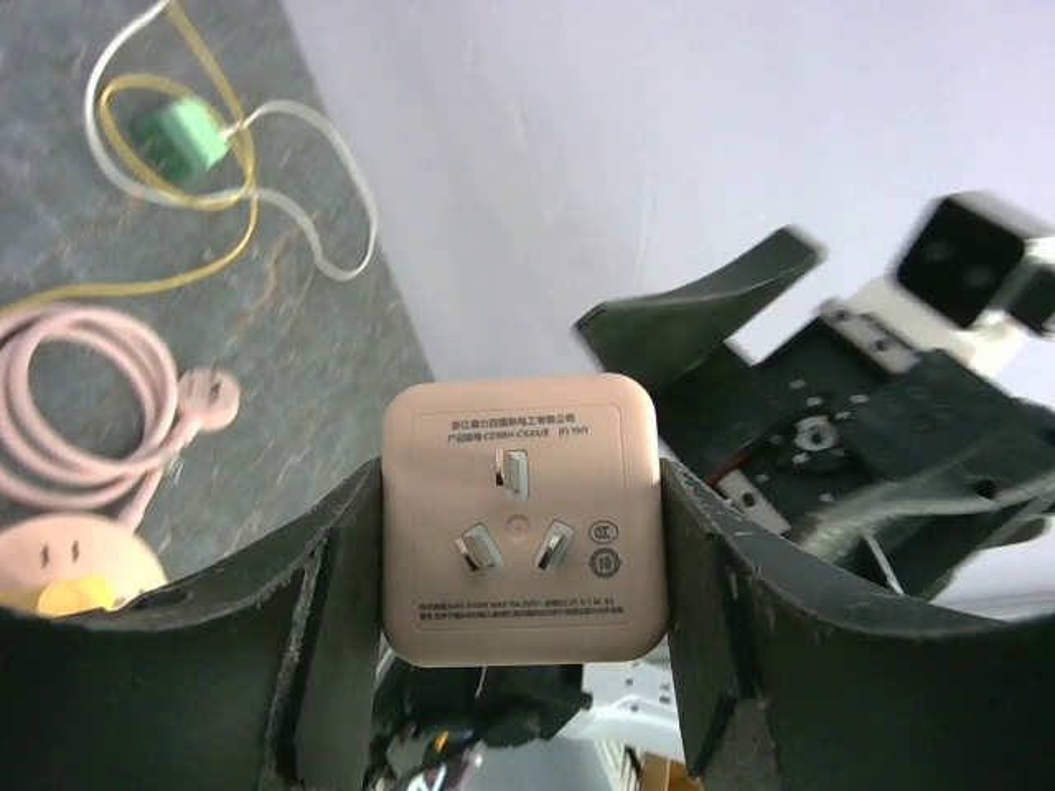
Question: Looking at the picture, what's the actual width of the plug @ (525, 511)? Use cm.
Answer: 5.3 cm

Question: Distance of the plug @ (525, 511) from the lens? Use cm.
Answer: 12.3 cm

